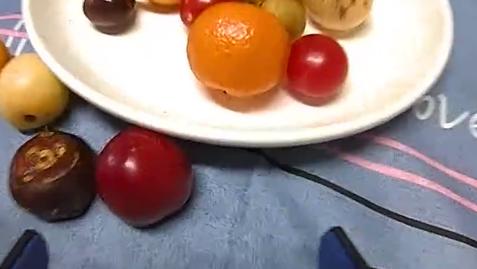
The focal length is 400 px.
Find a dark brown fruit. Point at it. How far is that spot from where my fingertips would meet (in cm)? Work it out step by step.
Where the fingertips would meet: pixel (188, 236), depth ≈ 12.9 cm
Dark brown fruit: pixel (52, 176), depth ≈ 15.4 cm
Ahead = object depth − fingertip depth = 15.4 − 12.9 = 2.5 cm
Right of the fingertips ≈ -5.5 cm
Down from the fingertips ≈ -1.7 cm
Distance = √(ahead² + right² + down²) = √(2.5² + (-5.5)² + (-1.7)²) = 6.3 cm
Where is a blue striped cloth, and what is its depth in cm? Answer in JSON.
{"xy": [254, 242], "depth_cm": 15.2}
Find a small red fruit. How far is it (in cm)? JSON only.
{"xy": [316, 68], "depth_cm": 16.7}
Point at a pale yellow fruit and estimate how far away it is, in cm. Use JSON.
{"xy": [31, 92], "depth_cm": 17.4}
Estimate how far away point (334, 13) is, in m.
0.19
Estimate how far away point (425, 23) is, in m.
0.19
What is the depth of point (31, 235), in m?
0.10
